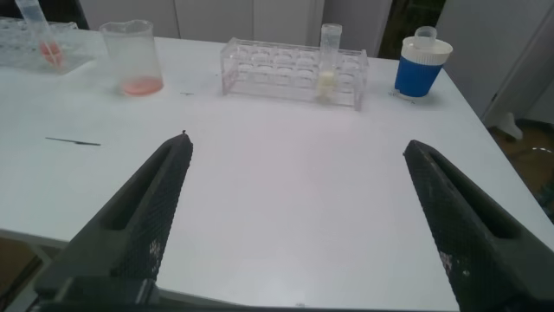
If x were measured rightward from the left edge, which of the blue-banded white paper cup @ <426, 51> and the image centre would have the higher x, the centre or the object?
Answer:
the object
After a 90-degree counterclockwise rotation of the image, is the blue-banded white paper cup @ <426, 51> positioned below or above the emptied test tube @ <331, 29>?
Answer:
above
